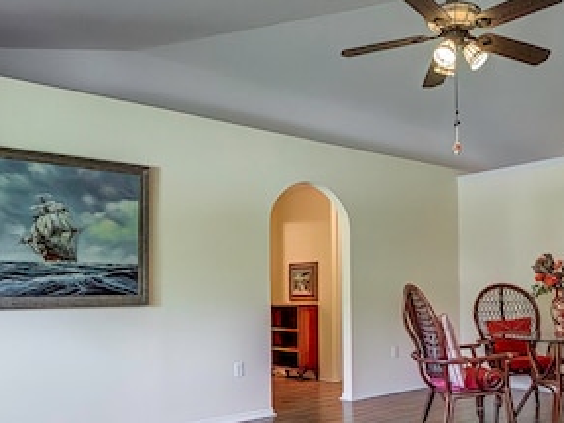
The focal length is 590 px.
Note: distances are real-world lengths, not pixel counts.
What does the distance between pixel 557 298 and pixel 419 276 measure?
233 centimetres

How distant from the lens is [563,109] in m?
6.52

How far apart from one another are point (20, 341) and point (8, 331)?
10 centimetres

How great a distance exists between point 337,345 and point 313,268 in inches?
42.6

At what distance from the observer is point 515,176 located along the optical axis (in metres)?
6.63

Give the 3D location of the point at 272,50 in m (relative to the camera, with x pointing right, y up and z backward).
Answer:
(-0.05, 1.45, -5.64)

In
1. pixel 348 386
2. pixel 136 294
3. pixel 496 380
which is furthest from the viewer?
pixel 348 386

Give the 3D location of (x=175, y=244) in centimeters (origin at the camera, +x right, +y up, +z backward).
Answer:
(-86, -30, -515)

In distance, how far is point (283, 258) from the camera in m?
8.38

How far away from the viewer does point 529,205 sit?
6435 millimetres

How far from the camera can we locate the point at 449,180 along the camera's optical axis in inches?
283

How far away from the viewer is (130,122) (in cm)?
506

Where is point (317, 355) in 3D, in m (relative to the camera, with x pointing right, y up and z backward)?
(0.49, -1.92, -7.65)

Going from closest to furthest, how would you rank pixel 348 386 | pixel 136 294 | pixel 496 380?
pixel 496 380 < pixel 136 294 < pixel 348 386

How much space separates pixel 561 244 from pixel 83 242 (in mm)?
4723

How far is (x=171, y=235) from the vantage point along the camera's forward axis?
514 cm

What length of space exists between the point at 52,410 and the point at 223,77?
130 inches

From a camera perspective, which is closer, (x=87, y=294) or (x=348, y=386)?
(x=87, y=294)

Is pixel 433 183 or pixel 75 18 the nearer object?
pixel 75 18

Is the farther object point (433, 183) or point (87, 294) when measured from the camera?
point (433, 183)

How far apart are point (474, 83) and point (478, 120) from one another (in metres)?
0.77

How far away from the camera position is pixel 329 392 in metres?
6.59

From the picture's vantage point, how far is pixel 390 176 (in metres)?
6.67
